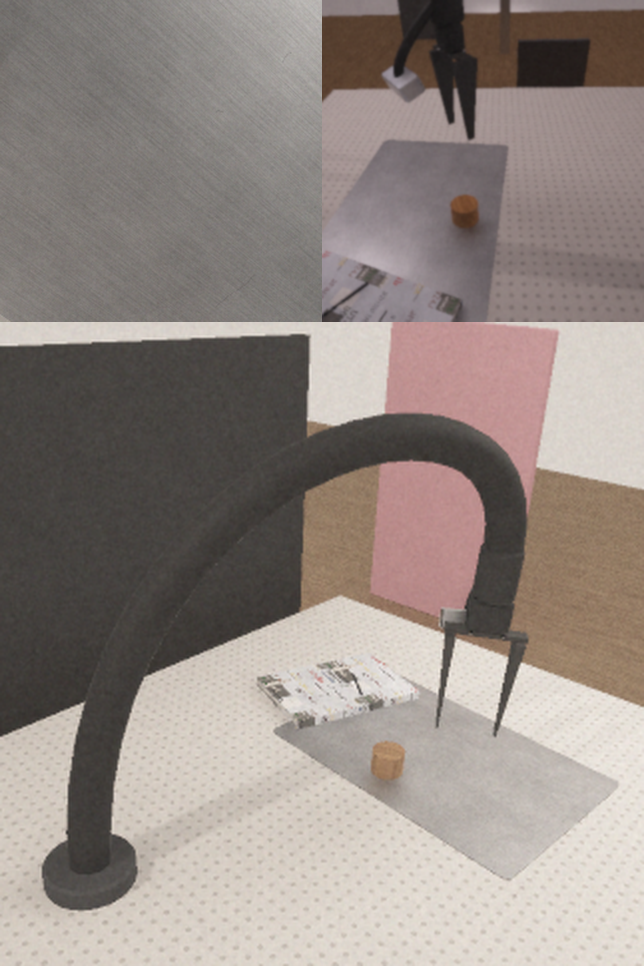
Question: If you measured straight from the surface at (47, 98) to the surface at (62, 197) with a ruler, what would you get? I need it in meters.
Answer: 0.036 meters.

Question: how far the surface at (187, 114) from the surface at (247, 40)
I need it in meters.
Answer: 0.030 meters.

Question: i need the depth for the surface at (187, 114)
I need it in meters.
Answer: 0.187 meters.

Question: The surface at (239, 95) is how far from the camera? I need it in meters.
Answer: 0.186 meters.

Question: Distance of the surface at (247, 40) from the lens? I need it in meters.
Answer: 0.182 meters.

Question: Let me know the depth of the surface at (197, 52). I need it in meters.
Answer: 0.182 meters.

Question: Need depth of the surface at (47, 98) from the camera. I need it in meters.
Answer: 0.183 meters.

